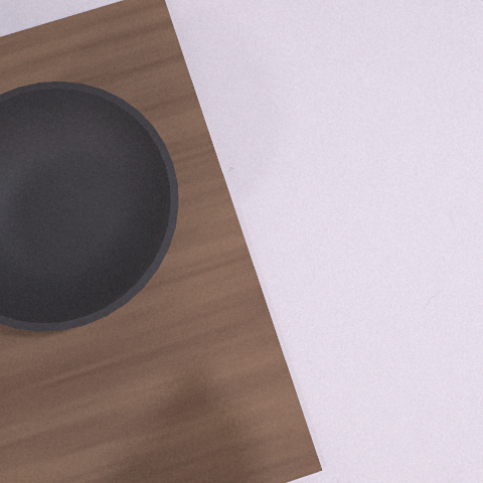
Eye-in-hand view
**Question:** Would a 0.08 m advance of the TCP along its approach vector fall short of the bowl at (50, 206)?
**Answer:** yes

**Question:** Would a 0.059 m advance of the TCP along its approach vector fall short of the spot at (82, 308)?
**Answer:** yes

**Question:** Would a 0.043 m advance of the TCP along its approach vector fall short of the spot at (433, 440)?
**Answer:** yes

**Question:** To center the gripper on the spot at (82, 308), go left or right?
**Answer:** left

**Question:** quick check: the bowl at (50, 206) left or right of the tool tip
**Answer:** left

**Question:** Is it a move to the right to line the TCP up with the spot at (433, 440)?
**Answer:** yes

